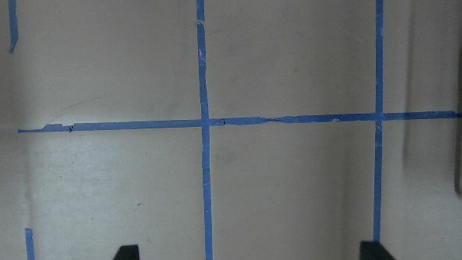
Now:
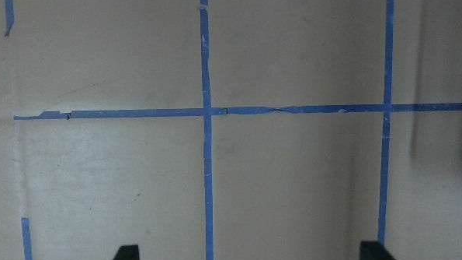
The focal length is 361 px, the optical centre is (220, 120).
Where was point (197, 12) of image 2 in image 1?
[194, 27]
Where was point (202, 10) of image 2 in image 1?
[199, 25]
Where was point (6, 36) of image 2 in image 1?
[11, 52]
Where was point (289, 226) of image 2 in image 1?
[286, 233]
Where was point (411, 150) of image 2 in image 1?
[404, 157]
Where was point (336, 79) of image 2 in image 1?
[329, 90]
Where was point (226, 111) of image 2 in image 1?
[223, 122]
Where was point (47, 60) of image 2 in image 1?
[50, 75]
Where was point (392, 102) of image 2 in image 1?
[384, 111]
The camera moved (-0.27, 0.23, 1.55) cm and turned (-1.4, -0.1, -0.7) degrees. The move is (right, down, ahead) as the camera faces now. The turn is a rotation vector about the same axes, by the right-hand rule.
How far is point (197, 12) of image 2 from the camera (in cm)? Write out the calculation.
Same point in image 1: (194, 27)
Lens distortion: small
Corrected for the turn = (194, 27) rotated by (1.4, 0.1, 0.7) degrees = (196, 17)
Disparity in y = 17 - 12 = 5 px, too small to triangulate
Depth by eye: about 45.4 cm
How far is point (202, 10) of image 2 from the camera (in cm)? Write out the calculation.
Same point in image 1: (199, 25)
Lens distortion: small
Corrected for the turn = (199, 25) rotated by (1.4, 0.1, 0.7) degrees = (201, 15)
Disparity in y = 15 - 10 = 5 px, too small to triangulate
Depth by eye: about 45.4 cm
